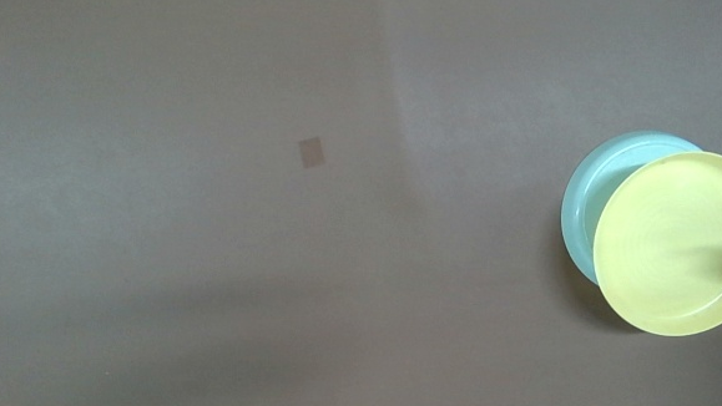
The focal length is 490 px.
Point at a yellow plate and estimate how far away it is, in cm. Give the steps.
Pixel: (678, 231)
Edge pixels: (681, 153), (681, 335)
Span in the image = 335 - 153 = 182 px
Actual span: about 17.3 cm
Distance = focal length * actual span / span in the image = 490 * 17.3 / 182 = 46.6 cm
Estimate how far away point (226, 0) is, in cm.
50.6
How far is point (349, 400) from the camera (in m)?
0.55
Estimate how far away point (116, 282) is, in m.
0.54
